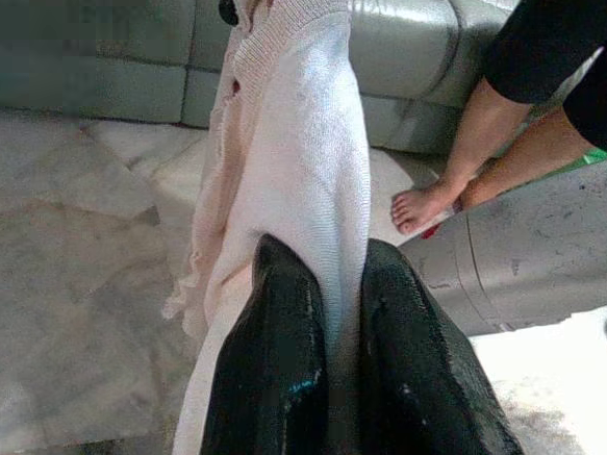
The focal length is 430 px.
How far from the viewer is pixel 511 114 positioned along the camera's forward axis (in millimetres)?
887

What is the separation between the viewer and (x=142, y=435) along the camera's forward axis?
25.83 inches

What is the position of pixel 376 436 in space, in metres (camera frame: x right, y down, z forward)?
(0.011, 0.032, 0.064)

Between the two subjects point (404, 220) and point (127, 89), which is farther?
point (404, 220)

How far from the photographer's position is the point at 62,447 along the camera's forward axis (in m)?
0.620

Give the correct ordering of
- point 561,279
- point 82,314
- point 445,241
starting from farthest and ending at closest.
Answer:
point 82,314 > point 445,241 > point 561,279

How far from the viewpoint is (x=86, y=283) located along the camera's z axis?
776mm

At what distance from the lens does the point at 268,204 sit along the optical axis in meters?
0.090

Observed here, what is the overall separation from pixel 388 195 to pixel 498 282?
870 mm

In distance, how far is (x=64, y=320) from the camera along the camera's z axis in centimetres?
72.6

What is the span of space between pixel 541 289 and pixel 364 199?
24.1 cm

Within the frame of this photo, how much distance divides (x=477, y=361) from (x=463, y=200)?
1142mm

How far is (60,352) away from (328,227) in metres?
0.767

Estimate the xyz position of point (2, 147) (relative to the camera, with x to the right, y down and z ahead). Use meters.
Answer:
(-0.642, -0.171, 0.881)

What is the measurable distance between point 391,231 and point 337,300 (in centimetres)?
102.6

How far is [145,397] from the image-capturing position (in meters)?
0.690

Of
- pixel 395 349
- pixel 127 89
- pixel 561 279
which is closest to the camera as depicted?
pixel 395 349

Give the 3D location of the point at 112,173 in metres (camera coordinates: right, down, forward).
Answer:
(-0.423, -0.120, 0.923)

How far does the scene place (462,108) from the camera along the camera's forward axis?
41.69 inches

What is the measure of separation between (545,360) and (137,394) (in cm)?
92.1

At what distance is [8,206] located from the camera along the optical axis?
2.692 ft

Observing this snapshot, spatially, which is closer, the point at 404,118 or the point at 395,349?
the point at 395,349
